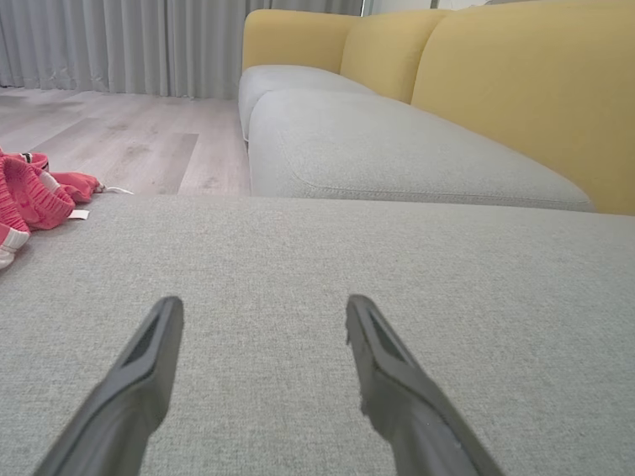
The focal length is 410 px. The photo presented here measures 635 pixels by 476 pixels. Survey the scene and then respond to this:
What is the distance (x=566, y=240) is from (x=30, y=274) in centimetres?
46.2

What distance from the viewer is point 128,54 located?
3329 mm

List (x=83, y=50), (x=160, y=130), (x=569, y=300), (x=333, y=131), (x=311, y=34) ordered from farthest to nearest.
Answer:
(x=83, y=50)
(x=311, y=34)
(x=160, y=130)
(x=333, y=131)
(x=569, y=300)

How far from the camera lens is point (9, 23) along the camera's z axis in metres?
3.067

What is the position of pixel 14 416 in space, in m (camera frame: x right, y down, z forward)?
(-0.138, 0.081, 0.163)

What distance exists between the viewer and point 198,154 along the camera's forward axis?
195.4cm

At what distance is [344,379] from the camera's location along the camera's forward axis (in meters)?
0.213

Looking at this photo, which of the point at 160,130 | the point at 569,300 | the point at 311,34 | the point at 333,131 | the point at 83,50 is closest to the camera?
the point at 569,300

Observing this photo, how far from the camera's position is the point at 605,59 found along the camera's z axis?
846 millimetres

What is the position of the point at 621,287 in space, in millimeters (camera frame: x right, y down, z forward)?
(236, 39, 343)

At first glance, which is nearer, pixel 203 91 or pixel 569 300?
pixel 569 300

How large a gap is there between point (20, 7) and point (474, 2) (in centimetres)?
329.5

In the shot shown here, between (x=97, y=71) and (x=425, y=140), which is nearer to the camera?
(x=425, y=140)

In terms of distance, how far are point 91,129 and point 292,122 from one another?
1.708m

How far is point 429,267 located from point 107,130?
2327 millimetres

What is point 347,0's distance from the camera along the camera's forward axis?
11.470ft

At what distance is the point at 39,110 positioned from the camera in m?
2.541

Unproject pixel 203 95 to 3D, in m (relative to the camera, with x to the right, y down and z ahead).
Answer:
(-0.982, -1.233, 3.568)

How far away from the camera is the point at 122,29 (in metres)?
3.250

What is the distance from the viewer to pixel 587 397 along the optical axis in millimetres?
229

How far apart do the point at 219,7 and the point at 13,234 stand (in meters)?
3.622

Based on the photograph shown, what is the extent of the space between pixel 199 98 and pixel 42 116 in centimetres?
134.3

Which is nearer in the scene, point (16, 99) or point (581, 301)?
point (581, 301)
